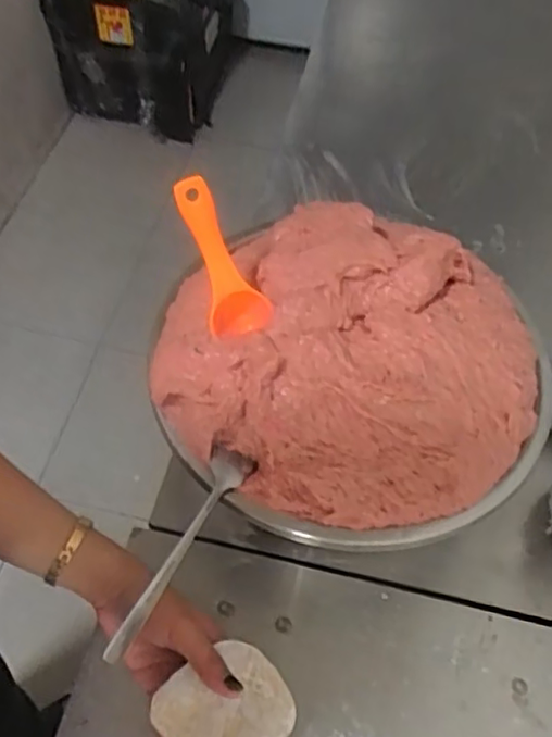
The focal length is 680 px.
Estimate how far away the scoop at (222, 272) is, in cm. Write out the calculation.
Edges: (198, 175), (242, 335)
Real size: about 10.5 cm
Size in pixels = sqrt((242 - 198)^2 + (335 - 175)^2) = 166 px
Depth = focal length * real size / size in pixels = 680 * 10.5 / 166 = 43.0 cm
